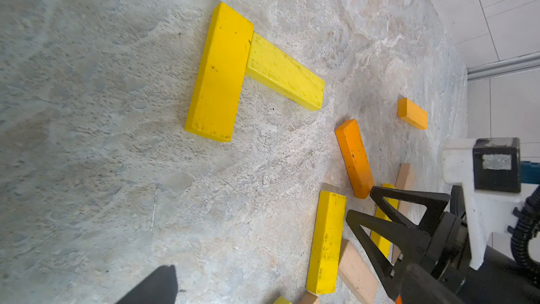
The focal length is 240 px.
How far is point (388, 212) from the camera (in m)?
0.257
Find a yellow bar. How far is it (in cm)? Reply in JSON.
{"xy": [323, 272], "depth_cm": 22.1}
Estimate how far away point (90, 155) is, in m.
0.125
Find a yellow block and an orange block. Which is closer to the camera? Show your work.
Yellow block: at (211, 114), depth ≈ 15.6 cm
Orange block: at (348, 137), depth ≈ 26.0 cm
Comparison: 15.6 < 26.0
Answer: yellow block
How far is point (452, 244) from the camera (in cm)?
19.8
